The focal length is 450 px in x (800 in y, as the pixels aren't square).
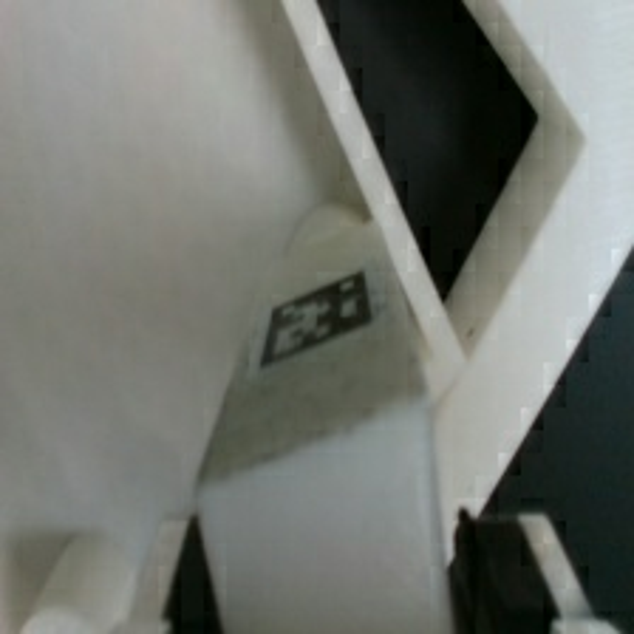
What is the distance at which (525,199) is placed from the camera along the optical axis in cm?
12.1

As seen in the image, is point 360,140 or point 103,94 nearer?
point 360,140

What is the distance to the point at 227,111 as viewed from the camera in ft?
0.444

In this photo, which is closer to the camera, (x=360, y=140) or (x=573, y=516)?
(x=360, y=140)

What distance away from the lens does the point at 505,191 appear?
13.1 cm

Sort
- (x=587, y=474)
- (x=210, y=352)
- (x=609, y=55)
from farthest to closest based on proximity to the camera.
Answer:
(x=587, y=474) > (x=210, y=352) > (x=609, y=55)

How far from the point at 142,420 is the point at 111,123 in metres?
0.052

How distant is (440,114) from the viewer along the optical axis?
0.130 meters

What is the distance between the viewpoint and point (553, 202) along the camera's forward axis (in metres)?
0.111

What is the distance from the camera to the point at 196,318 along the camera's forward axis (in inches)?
5.15

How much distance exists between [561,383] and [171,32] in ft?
0.452

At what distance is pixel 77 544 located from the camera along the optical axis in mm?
160

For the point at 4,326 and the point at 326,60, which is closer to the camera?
the point at 326,60

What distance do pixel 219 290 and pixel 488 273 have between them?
78 millimetres

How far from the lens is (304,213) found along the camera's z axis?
0.140 m

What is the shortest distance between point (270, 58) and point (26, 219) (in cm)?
8.3

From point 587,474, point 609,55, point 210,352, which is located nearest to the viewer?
point 609,55

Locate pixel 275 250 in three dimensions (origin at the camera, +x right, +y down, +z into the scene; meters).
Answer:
(-0.015, -0.011, 0.142)

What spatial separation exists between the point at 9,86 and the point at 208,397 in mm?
80

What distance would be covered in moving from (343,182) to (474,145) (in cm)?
3.9

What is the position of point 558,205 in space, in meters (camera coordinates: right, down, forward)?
(0.058, -0.015, 0.110)

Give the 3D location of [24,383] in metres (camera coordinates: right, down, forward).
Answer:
(-0.101, 0.014, 0.152)

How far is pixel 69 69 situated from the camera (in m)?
0.134
